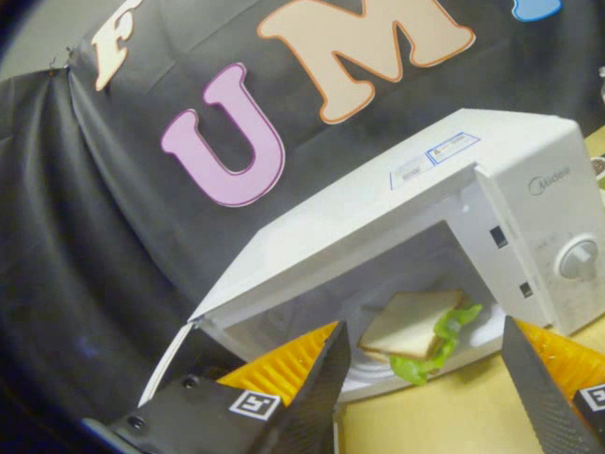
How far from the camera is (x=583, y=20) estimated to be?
0.912 ft

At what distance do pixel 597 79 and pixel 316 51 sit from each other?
2.150 feet

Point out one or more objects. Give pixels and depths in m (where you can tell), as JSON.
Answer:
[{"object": "microwave oven", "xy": [475, 212], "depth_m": 0.189}, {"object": "turntable plate", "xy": [366, 364], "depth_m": 0.355}, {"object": "sandwich", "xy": [419, 329]}]

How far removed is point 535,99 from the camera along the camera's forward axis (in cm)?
42.6

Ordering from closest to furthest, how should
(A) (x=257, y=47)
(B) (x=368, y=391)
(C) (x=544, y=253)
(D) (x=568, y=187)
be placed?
(D) (x=568, y=187) < (C) (x=544, y=253) < (B) (x=368, y=391) < (A) (x=257, y=47)

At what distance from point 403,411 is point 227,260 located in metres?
0.587

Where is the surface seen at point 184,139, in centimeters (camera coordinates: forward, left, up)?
(64.9, 29.9, 21.6)

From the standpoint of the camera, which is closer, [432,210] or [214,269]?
[432,210]

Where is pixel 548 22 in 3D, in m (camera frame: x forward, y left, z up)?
(0.328, -0.470, 0.514)

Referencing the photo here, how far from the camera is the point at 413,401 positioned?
12.01 inches

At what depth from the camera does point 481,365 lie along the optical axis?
276mm

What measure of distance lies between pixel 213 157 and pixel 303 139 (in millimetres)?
220

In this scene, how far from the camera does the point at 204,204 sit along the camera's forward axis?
71.3 cm

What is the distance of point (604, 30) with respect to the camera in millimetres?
264

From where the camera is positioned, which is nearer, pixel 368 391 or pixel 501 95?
pixel 368 391

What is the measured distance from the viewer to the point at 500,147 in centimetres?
17.5

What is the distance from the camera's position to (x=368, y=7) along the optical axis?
43.0 cm

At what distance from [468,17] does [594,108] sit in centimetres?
39.4
